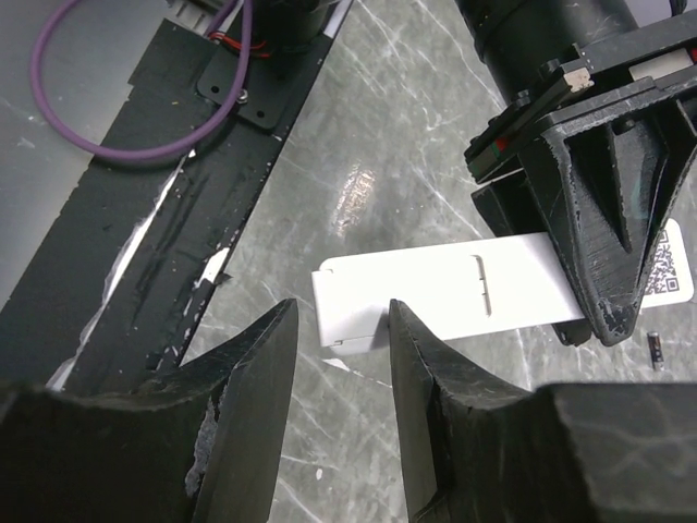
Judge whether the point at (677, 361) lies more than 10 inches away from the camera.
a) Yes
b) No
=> a) Yes
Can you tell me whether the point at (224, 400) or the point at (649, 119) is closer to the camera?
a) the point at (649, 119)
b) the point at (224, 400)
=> b) the point at (224, 400)
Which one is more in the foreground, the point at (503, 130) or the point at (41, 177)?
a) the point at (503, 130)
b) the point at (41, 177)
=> a) the point at (503, 130)
